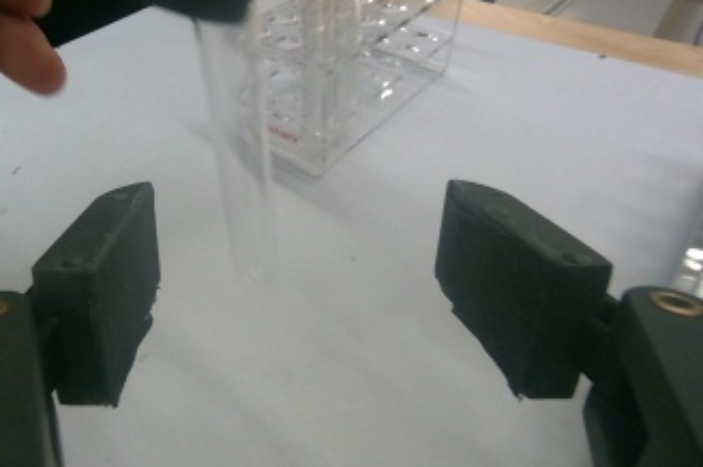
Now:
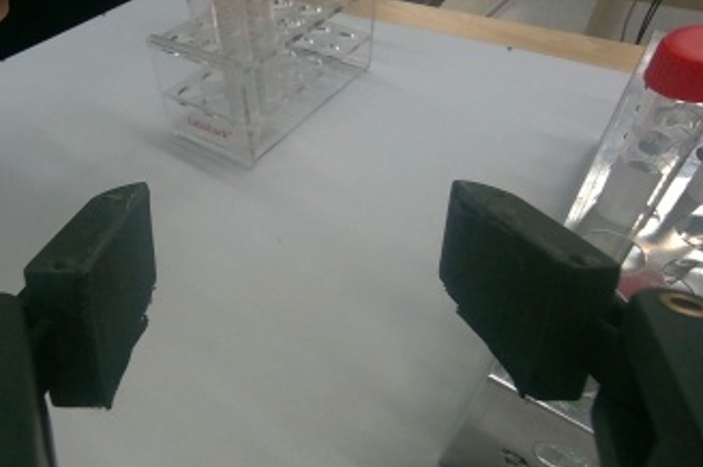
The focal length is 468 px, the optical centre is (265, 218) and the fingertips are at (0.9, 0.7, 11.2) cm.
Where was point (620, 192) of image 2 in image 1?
out of view
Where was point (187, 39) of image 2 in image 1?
[262, 35]
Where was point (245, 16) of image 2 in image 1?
[332, 12]
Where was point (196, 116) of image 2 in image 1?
[266, 118]
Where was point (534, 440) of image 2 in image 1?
out of view
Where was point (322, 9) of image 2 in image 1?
[407, 7]
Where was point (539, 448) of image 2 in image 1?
out of view
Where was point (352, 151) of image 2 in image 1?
[430, 163]
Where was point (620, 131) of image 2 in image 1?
out of view
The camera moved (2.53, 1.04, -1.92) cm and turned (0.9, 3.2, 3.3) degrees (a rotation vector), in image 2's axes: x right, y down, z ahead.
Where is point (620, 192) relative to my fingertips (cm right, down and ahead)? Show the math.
In image 1: out of view, so can't triangulate
Depth by eye ≈ 15.1 cm
Right of the camera ≈ 11.6 cm
Down from the camera ≈ -0.8 cm
From the fingertips = (right, down, depth) − fingertips = (11.6, -0.8, 15.1) − (0.9, 0.7, 11.2) = (10.7, -1.5, 3.9) cm
Would the fingertips close on that exact spot? no
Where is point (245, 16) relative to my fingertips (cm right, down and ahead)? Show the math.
In image 1: (332, 12)
Lens distortion: small
Without the rotation = (332, 12) rotated by (-0.9, -3.2, -3.3) degrees = (294, 19)
Disparity in x = 294 − 245 = 49 px
Pixels from centre = 294 − 265 = 29 px
Depth = (focal length × move right − pixels from centre × move ahead) ÷ disparity = (468 × 2.53 − 29 × (-1.92)) ÷ 49 = (1184.04 − (-55.68)) ÷ 49 = 1239.72 ÷ 49 = 25.3 cm
Right of the camera = (x − centre x) × depth ÷ focal length = (245 − 265) × 25.3 ÷ 468 = -1.1 cm
Down from the camera = (y − centre y) × depth ÷ focal length = (16 − 218) × 25.3 ÷ 468 = -10.9 cm
From the fingertips = (right, down, depth) − fingertips = (-1.1, -10.9, 25.3) − (0.9, 0.7, 11.2) = (-2.0, -11.6, 14.1) cm
Would the fingertips close on that exact spot? no
